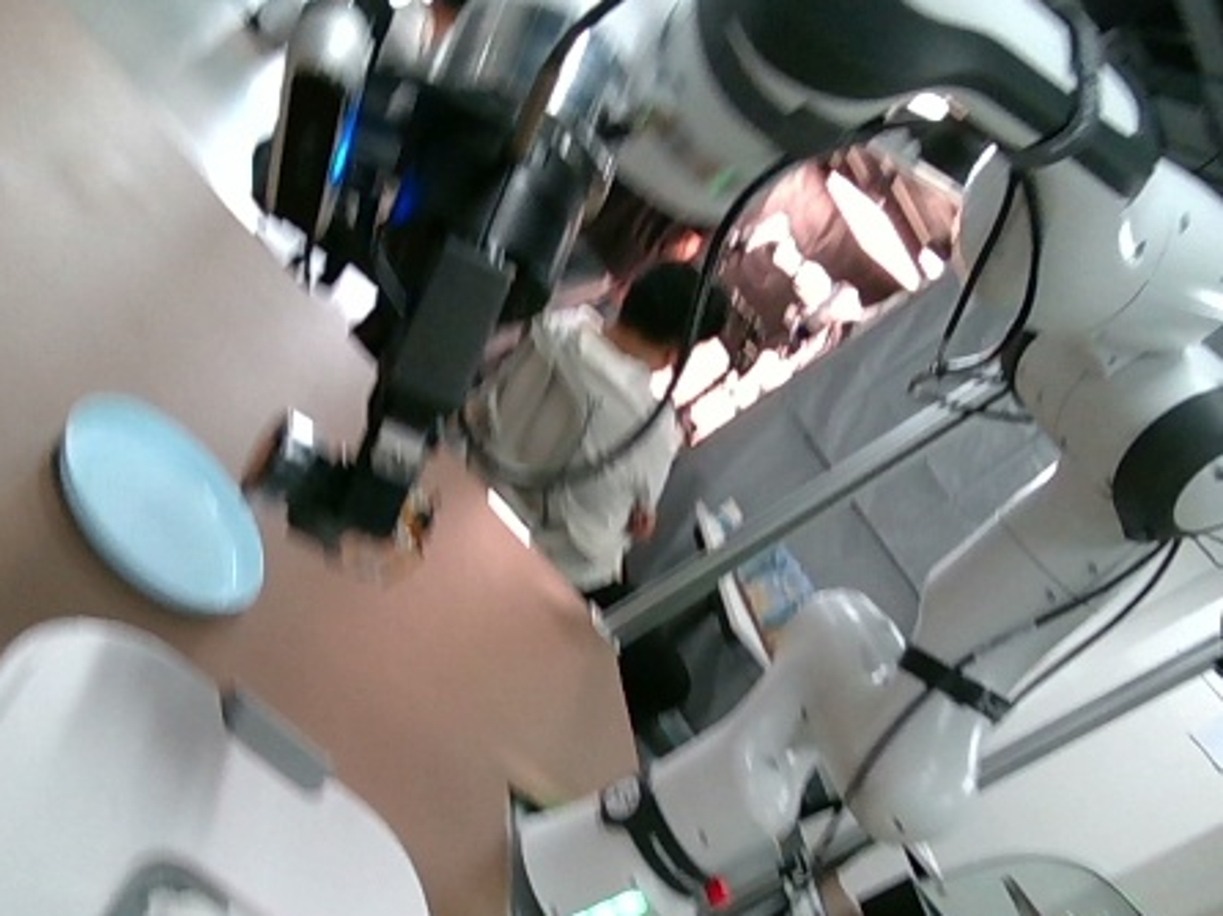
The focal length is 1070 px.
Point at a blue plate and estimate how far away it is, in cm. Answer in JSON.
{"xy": [154, 500], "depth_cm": 80.8}
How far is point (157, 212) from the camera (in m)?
1.126
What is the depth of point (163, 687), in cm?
45.8
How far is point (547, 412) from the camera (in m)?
2.326
